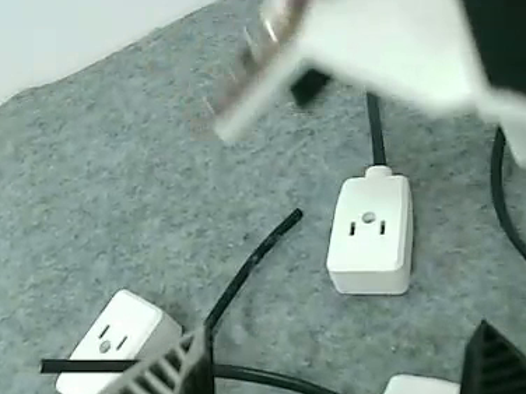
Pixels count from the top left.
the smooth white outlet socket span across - 31 mm
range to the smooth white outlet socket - 247 mm
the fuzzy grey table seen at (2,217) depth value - 373 mm
